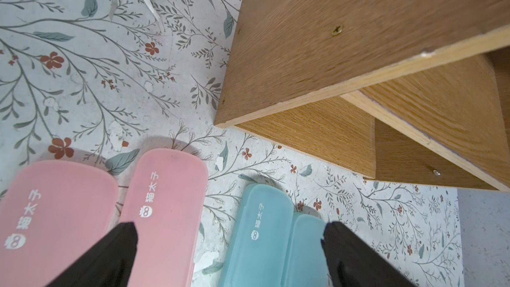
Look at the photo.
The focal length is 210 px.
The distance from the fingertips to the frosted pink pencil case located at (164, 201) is 12.4 centimetres.
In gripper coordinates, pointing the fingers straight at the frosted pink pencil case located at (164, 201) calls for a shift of 6.7 centimetres left and 6.8 centimetres down.
